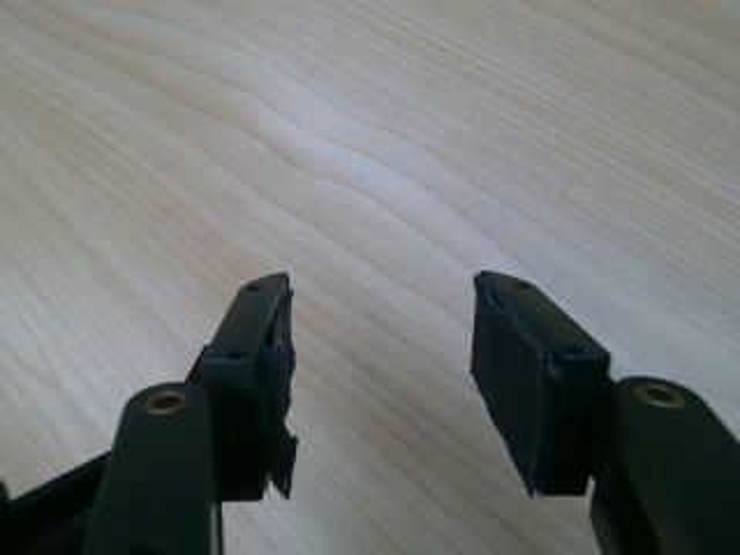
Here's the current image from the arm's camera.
**Which sits further from the lens, point x=132, y=72 or point x=320, y=410? Reply in plain English.**
Between point x=320, y=410 and point x=132, y=72, the one lying at greater depth is point x=132, y=72.

**Camera distance of point x=445, y=315? Reply in plain English.**
Point x=445, y=315 sits 15.8 cm from the camera.

**camera to point x=142, y=109 distance pls
Reply in plain English.**
The camera depth at point x=142, y=109 is 19.0 cm.

**From this vantage point, how far off is point x=627, y=116? Reply in plain English.**
The depth of point x=627, y=116 is 17.8 cm.

